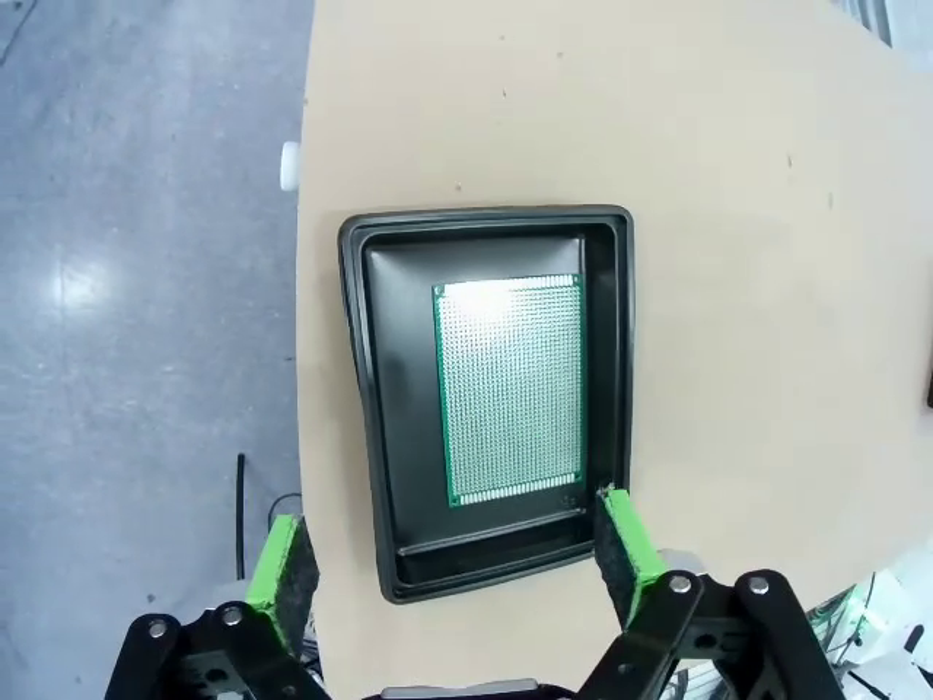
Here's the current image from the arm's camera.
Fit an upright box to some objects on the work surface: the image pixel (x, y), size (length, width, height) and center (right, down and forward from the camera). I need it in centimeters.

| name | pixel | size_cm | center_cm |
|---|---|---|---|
| black plastic tray | [389, 263] | [18.9, 13.8, 2.9] | [1.5, 2.8, 25.9] |

